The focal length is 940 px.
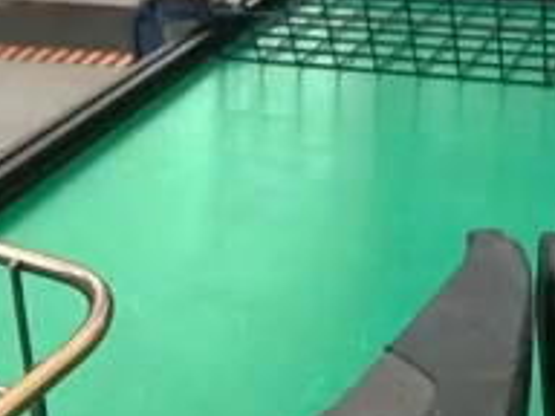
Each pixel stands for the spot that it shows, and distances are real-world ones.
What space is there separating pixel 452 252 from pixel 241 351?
0.104 m

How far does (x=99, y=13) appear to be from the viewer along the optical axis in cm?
376.3

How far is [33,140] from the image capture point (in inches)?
21.40

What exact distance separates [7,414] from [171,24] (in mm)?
563

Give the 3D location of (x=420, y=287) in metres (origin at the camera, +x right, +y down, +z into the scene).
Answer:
(0.061, 0.033, 0.395)

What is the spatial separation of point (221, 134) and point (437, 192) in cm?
14.7

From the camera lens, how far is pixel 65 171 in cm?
53.6

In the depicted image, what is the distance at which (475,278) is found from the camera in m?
0.091

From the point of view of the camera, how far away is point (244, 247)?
0.442 m

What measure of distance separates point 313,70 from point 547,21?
17.7cm

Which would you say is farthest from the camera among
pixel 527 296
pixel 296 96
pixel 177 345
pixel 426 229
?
pixel 296 96

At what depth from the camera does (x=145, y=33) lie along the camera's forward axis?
71.2 centimetres

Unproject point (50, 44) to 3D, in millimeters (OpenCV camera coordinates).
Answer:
(-796, -594, 3508)

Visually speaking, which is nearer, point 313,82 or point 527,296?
point 527,296

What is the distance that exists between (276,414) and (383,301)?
73mm

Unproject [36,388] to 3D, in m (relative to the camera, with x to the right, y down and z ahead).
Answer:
(-0.040, 0.030, 0.173)

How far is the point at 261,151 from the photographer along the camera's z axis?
528mm

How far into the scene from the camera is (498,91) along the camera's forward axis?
562 mm

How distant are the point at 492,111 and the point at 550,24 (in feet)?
0.481

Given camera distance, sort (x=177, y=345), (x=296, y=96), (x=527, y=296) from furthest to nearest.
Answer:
(x=296, y=96) > (x=177, y=345) > (x=527, y=296)

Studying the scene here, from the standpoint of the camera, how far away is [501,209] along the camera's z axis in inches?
17.39

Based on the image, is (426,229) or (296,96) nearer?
(426,229)
